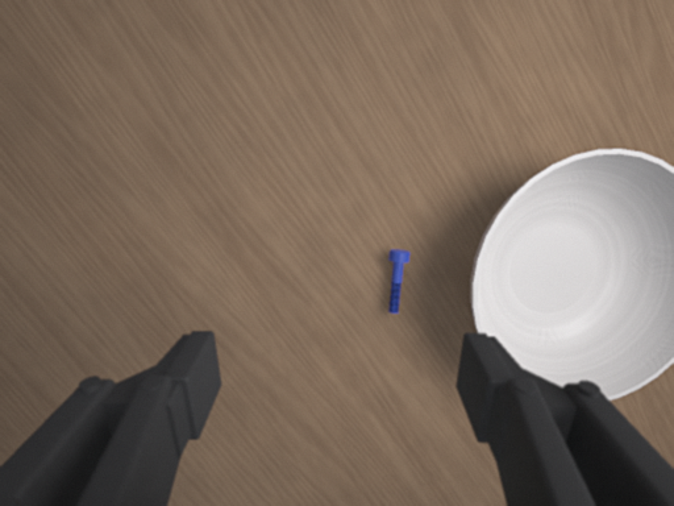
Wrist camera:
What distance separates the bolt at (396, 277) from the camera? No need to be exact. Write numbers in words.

Twenty-eight centimetres.

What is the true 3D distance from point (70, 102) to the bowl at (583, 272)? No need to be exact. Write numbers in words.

Thirty-nine centimetres.

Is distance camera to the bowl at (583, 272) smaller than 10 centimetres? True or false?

False.

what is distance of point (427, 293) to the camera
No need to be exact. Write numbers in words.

Thirty centimetres.

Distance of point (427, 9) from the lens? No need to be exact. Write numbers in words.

Twenty-six centimetres.

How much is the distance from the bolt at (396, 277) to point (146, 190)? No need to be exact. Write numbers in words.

Nineteen centimetres.

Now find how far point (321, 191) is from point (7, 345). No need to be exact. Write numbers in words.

Twenty-five centimetres.

